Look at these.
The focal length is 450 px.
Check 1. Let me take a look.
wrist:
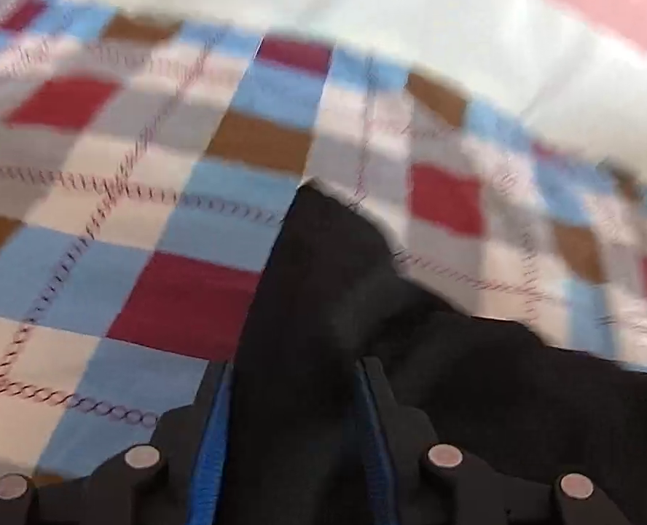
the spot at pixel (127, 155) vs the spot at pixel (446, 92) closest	the spot at pixel (127, 155)
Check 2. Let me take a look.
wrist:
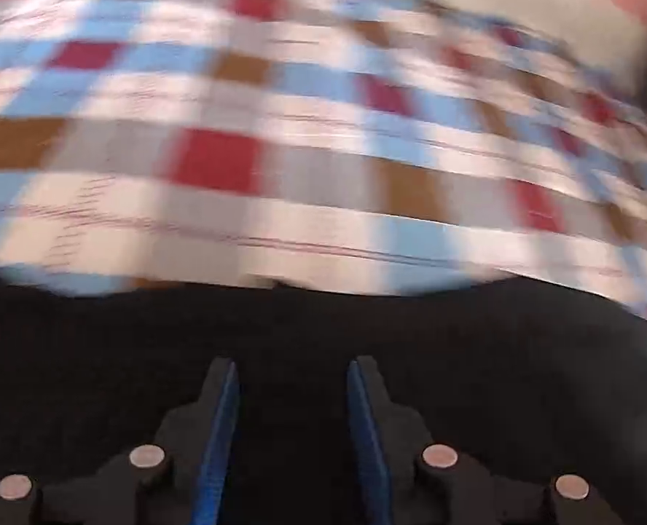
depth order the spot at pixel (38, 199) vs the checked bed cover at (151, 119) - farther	the checked bed cover at (151, 119)
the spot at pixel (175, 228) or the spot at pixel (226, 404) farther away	the spot at pixel (175, 228)
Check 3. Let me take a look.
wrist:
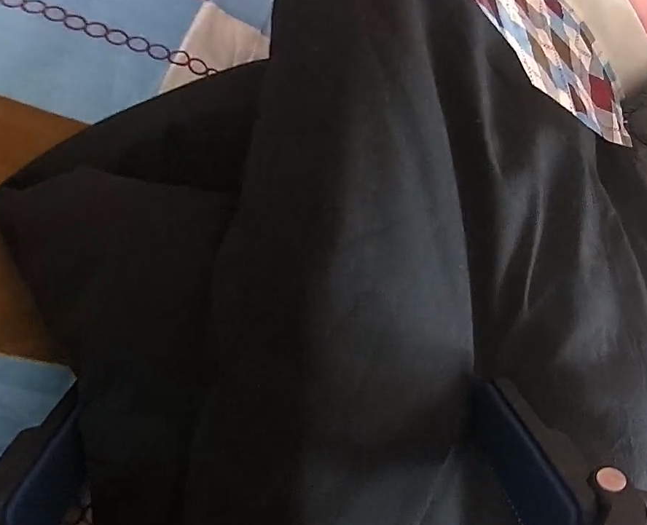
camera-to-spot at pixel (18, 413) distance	8.0 cm
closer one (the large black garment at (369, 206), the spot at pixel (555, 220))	the large black garment at (369, 206)
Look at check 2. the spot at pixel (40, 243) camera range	22.7 cm
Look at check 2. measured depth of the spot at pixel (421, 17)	63.7 cm
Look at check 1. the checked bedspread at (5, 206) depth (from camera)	23.1 cm
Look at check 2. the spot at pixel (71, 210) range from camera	25.1 cm
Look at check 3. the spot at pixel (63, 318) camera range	8.4 cm
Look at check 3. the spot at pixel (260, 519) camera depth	6.9 cm
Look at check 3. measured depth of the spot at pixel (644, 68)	86.9 cm
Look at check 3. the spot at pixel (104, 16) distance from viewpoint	12.4 cm
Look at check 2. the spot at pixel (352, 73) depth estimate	46.4 cm
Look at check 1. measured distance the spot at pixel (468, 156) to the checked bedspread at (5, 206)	38.3 cm
